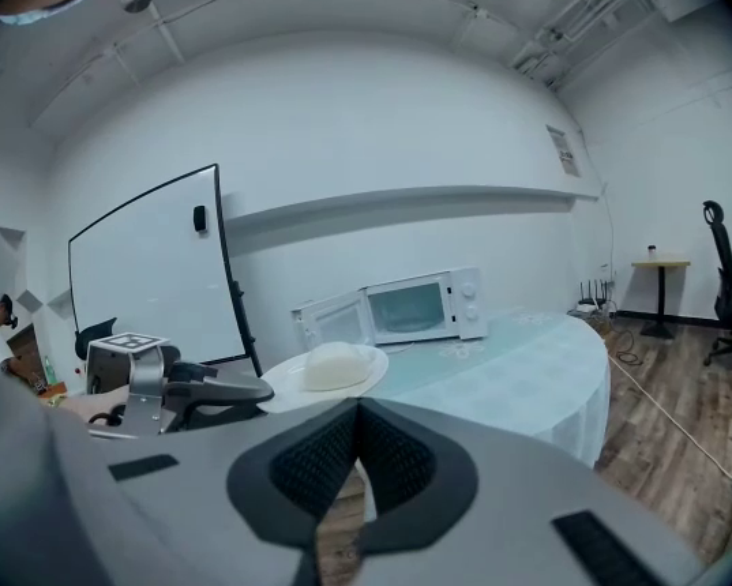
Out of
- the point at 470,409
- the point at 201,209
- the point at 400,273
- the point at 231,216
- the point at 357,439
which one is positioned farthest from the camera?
the point at 400,273

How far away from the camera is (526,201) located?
150.9 centimetres

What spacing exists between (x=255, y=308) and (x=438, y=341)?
94.4 centimetres

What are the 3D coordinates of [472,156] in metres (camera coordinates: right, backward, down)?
(0.739, -1.182, -0.939)

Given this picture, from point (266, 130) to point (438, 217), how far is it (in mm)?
1189

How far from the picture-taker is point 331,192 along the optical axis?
99.3cm

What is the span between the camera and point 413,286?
2.514ft

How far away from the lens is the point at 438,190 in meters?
1.19

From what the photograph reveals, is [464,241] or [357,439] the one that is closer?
[357,439]

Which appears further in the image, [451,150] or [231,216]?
[451,150]

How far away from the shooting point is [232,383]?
16.9 centimetres

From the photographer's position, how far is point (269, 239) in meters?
1.07

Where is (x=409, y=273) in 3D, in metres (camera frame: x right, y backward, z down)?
(0.269, -1.250, -0.121)

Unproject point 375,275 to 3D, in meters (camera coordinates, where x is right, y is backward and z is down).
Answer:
(0.057, -1.203, -0.100)

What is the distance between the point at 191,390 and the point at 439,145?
157.1 cm

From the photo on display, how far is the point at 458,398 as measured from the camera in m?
0.41

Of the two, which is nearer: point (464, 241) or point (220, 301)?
point (220, 301)

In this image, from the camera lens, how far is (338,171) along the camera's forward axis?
3.274 feet

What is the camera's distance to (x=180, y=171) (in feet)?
2.68

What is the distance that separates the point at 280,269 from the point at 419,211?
0.93m

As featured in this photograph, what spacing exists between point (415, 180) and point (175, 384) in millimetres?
1286

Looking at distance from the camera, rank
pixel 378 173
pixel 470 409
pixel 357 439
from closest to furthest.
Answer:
1. pixel 357 439
2. pixel 470 409
3. pixel 378 173

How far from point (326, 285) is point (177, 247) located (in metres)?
0.78
